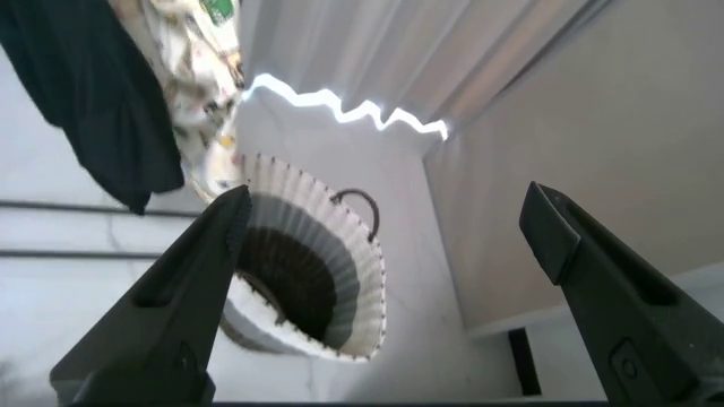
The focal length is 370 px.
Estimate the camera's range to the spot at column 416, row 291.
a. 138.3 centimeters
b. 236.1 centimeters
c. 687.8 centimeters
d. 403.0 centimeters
a
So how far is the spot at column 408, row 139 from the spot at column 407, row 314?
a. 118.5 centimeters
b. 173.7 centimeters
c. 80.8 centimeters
c
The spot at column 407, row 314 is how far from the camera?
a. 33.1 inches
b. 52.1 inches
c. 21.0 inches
b
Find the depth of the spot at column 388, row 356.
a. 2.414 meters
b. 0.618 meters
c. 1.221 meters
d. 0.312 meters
c
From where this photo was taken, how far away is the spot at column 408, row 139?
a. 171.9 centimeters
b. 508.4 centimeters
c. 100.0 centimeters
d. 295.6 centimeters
a
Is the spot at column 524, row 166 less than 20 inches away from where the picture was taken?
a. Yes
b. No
b
